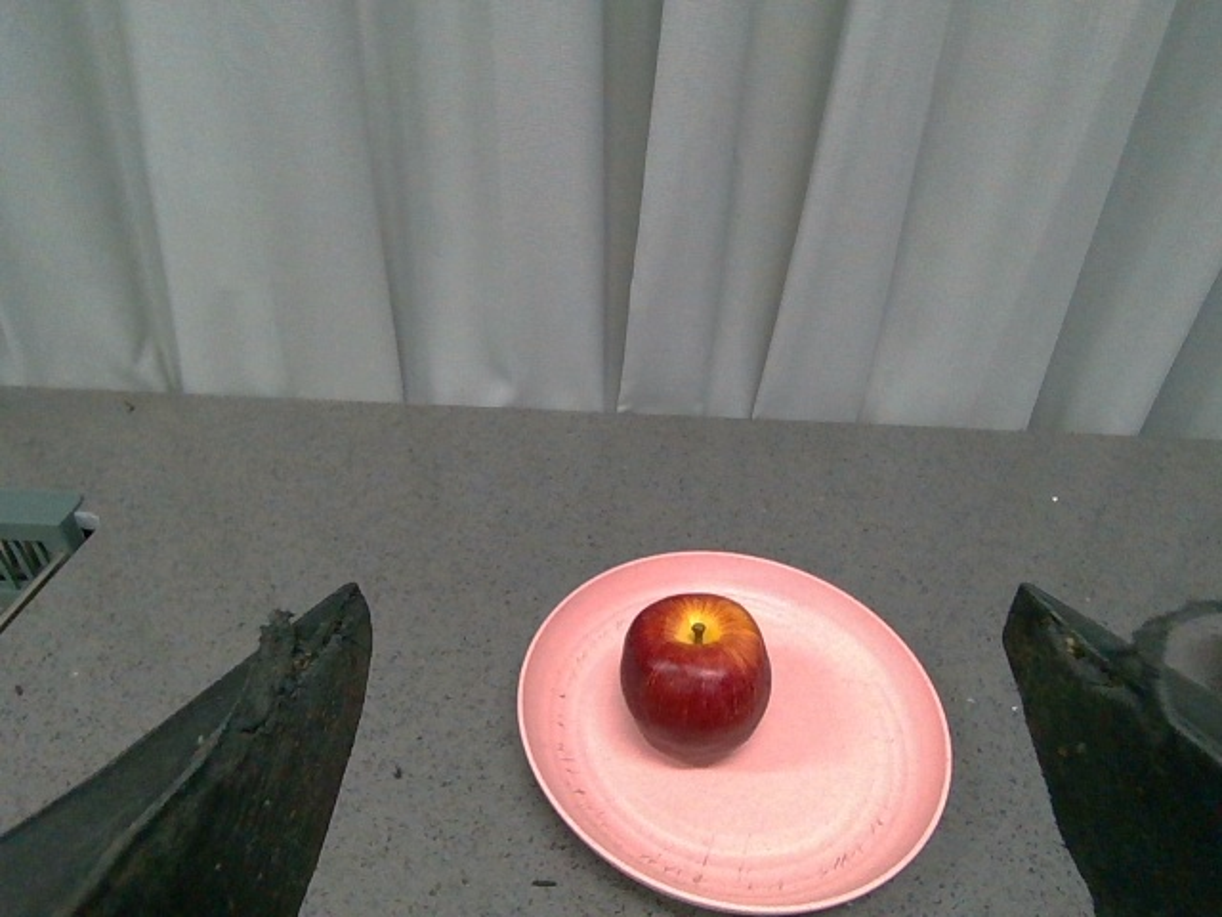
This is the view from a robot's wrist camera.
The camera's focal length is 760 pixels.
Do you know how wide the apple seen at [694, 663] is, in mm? 73 mm
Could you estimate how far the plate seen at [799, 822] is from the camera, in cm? 37.4 cm
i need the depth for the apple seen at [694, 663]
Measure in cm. 36.6 cm
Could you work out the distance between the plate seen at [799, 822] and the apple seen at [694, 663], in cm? 9.7 cm
